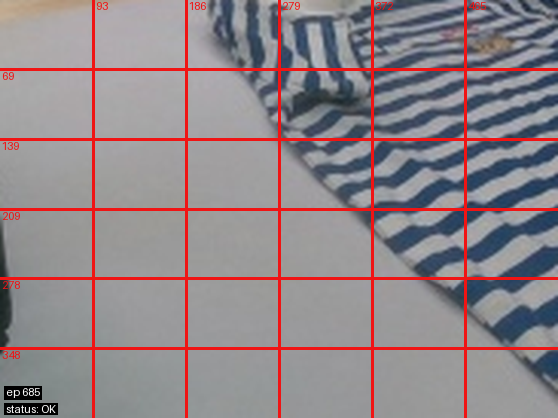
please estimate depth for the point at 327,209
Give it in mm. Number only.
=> 294
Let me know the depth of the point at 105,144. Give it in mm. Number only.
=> 321
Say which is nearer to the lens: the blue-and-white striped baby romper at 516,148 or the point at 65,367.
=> point at 65,367
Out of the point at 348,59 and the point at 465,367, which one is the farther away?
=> point at 348,59
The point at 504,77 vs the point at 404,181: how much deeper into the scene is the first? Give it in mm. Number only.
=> 102
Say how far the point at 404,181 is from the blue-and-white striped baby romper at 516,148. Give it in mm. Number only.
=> 76
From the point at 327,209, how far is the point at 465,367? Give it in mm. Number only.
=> 93
